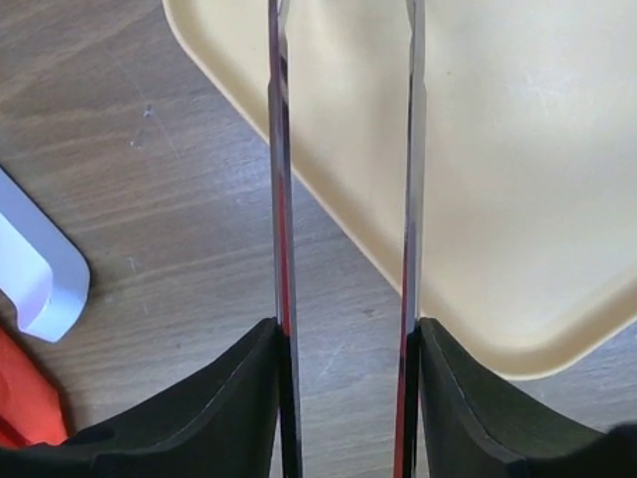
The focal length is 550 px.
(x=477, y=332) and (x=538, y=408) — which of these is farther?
(x=477, y=332)

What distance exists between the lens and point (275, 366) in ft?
0.446

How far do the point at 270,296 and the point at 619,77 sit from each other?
0.533ft

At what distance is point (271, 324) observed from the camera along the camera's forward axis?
14.3 centimetres

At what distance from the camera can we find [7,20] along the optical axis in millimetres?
245

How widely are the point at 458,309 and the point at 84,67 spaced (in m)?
0.185

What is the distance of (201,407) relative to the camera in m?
0.089

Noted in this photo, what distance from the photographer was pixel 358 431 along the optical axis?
0.806ft

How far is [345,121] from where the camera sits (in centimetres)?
21.8

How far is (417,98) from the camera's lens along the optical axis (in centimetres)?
20.8

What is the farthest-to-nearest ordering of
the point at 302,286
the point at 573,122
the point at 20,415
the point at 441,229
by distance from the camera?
the point at 20,415
the point at 302,286
the point at 441,229
the point at 573,122

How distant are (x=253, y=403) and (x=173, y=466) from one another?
4.2 cm

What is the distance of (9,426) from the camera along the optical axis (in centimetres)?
27.3

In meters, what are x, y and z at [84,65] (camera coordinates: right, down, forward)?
(-0.096, -0.072, 0.241)

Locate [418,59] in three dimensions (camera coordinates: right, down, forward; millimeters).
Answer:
(38, -67, 204)

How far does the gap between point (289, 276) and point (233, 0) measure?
0.111 meters

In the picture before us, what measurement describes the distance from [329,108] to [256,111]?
0.029 meters

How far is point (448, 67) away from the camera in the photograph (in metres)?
0.205

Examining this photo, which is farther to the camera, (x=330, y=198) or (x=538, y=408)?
(x=330, y=198)

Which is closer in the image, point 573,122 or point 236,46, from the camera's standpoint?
point 573,122

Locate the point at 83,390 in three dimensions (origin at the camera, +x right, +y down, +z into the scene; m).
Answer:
(-0.113, 0.074, 0.275)

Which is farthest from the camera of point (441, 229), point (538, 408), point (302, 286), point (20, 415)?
point (20, 415)

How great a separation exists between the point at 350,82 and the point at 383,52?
0.017 metres
